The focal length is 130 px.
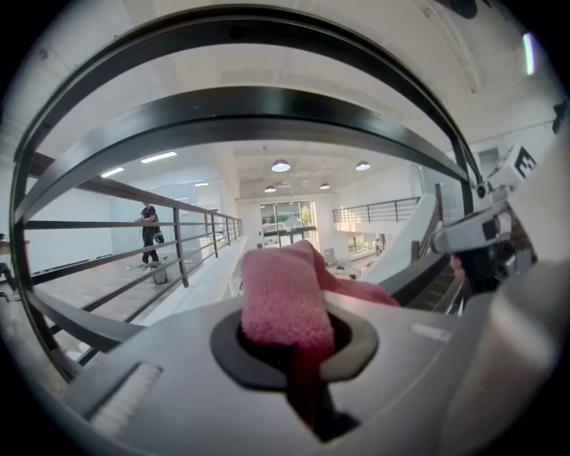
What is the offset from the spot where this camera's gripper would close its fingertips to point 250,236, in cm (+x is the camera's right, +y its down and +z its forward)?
(-192.9, 70.9, 697.4)

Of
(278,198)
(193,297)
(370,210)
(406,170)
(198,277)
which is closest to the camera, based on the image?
(193,297)

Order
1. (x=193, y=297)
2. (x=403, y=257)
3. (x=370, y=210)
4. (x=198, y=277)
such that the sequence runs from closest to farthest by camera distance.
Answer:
(x=193, y=297)
(x=198, y=277)
(x=403, y=257)
(x=370, y=210)

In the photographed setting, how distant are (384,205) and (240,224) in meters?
6.781

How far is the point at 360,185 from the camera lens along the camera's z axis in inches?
234.16

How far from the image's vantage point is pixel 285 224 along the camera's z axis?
7.726 meters

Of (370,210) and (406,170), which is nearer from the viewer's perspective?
(406,170)

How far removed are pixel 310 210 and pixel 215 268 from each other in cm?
679.9

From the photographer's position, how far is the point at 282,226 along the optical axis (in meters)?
7.683

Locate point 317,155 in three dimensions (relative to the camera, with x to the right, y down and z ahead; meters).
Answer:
(1.219, -2.619, 4.848)

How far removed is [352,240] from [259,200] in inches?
223.67

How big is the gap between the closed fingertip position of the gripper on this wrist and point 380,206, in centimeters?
619.2

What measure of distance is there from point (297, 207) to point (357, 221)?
3411 mm

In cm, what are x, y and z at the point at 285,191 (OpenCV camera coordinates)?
(-4.4, -172.5, 723.4)

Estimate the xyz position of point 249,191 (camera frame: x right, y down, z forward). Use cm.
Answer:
(-194.7, -163.4, 694.0)

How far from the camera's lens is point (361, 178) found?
5874mm

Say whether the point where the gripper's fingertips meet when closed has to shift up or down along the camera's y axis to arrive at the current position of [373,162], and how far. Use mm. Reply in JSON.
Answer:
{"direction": "up", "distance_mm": 2577}

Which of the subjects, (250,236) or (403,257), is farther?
(250,236)

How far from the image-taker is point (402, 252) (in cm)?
216.7

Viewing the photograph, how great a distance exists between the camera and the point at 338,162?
5.733m

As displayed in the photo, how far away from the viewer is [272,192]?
7.298m

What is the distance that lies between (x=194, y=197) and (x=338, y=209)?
274.37 inches

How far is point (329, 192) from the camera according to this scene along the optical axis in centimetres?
784.7

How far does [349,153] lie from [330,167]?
153.8 centimetres

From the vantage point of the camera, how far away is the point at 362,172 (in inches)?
216.68

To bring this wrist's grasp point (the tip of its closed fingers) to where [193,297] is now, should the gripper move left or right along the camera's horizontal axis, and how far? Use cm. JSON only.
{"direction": "left", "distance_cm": 80.8}
